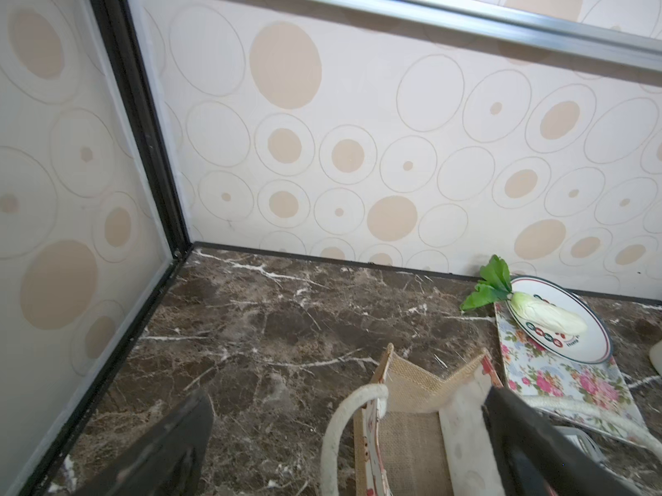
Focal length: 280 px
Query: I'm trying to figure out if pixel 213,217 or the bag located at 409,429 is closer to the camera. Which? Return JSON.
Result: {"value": "bag located at 409,429"}
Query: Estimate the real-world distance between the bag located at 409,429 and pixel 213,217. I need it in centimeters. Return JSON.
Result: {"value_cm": 50.3}
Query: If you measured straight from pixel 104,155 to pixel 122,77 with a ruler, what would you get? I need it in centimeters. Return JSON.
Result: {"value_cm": 10.6}
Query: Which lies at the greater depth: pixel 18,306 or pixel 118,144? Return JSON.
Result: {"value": "pixel 118,144"}
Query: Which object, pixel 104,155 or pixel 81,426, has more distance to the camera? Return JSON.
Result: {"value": "pixel 104,155"}
